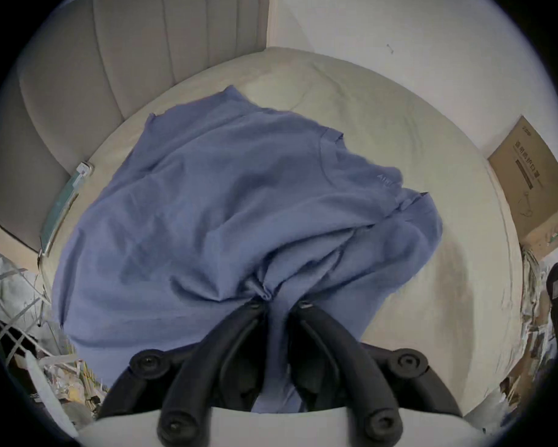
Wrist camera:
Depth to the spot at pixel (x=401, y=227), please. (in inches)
about 6.1 inches
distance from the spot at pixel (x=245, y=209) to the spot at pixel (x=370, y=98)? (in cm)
about 42.2 centimeters
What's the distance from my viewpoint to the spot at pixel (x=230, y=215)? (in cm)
about 15.2 centimeters
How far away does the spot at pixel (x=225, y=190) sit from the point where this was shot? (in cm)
about 15.5 centimeters
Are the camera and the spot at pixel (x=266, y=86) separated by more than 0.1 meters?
yes
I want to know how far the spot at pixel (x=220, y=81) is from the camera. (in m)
about 0.287 meters
